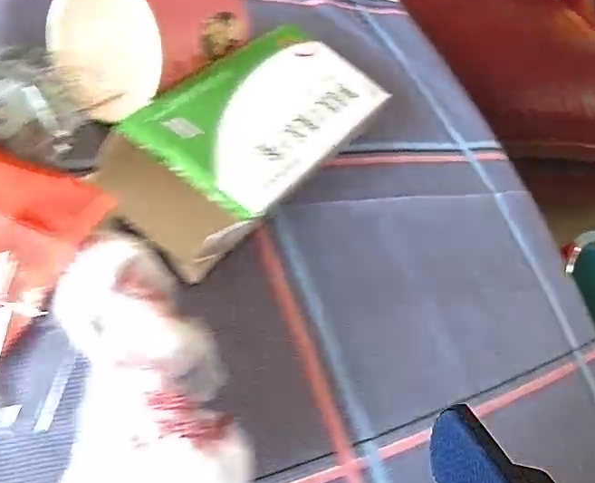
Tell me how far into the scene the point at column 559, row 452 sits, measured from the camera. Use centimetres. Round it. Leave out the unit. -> 26
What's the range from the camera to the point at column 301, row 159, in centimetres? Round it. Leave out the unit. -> 25
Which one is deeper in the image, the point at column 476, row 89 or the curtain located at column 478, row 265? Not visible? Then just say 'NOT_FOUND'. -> NOT_FOUND
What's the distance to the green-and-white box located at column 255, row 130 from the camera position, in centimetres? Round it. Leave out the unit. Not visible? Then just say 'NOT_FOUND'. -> 24
